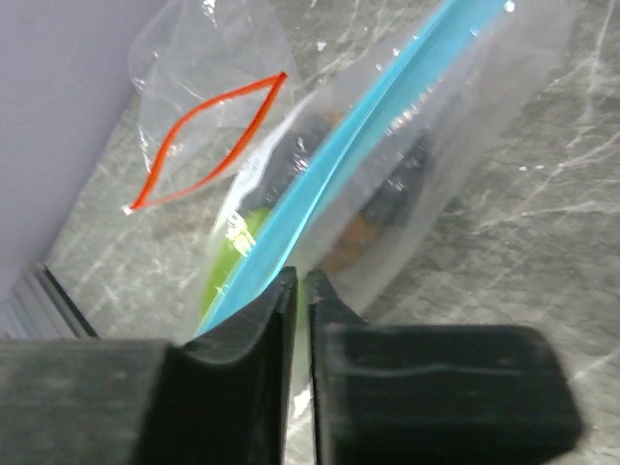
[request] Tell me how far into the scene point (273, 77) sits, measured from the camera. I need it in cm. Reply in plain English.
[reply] Looking through the camera, point (273, 77) is about 33.8 centimeters away.
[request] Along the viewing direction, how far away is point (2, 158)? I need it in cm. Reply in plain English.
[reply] The depth of point (2, 158) is 53.4 centimeters.
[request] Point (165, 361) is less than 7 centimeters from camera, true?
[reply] yes
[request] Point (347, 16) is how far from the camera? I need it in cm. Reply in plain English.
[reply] The camera is separated from point (347, 16) by 41.4 centimeters.
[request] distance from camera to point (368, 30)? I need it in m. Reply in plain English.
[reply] In camera coordinates, point (368, 30) has a depth of 0.394 meters.
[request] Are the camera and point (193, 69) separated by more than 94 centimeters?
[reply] no
